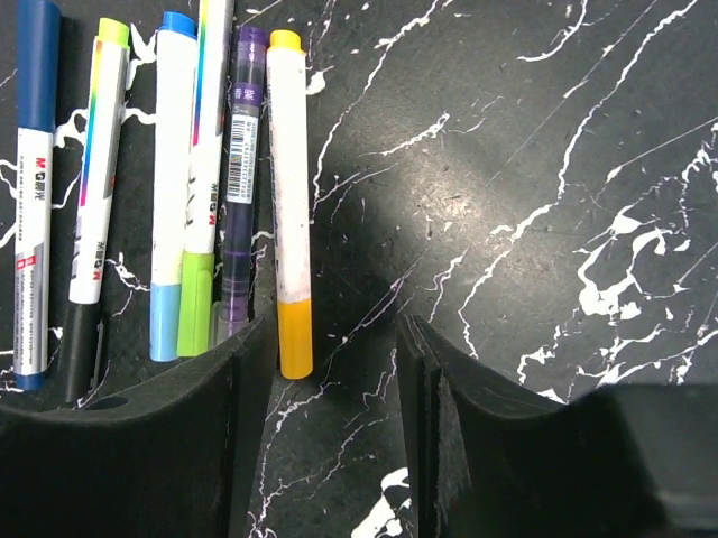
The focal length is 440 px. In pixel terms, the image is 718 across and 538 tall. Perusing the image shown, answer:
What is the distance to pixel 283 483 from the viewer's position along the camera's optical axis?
0.187 metres

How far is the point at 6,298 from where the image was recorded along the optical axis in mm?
174

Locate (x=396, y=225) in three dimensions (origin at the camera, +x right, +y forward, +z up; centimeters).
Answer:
(1.4, 16.5, 1.8)

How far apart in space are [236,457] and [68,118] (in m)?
0.141

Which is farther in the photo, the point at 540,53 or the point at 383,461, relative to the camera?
the point at 383,461

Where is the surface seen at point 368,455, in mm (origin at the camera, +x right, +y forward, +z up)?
(4, 184, -76)

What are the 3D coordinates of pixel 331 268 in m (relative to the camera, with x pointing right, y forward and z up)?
(-0.011, 0.169, 0.002)

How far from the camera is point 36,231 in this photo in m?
0.160

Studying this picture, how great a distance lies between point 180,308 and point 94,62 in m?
0.089

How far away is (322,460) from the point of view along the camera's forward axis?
0.606 ft

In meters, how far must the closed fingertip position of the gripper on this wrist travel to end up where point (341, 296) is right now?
0.023

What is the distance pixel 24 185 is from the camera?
6.10 inches

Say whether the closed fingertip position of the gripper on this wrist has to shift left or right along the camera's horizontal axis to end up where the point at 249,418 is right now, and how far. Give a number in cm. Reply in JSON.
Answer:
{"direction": "left", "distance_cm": 1.9}

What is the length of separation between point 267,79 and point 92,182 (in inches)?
2.84

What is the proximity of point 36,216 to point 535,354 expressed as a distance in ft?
0.640

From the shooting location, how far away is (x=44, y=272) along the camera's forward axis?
165 millimetres

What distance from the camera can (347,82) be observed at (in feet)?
0.510

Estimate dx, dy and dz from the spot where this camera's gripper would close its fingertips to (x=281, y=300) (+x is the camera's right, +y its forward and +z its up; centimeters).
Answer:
(-2.1, 1.4, 0.7)

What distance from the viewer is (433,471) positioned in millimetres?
89

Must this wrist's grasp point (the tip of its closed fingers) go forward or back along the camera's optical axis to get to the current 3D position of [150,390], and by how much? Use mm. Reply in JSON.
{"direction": "back", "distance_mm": 68}

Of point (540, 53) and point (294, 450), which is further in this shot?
point (294, 450)

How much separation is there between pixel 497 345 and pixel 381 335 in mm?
46

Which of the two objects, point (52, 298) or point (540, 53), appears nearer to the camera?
point (540, 53)

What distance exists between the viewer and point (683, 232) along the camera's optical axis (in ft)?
0.537

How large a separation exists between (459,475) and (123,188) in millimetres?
155
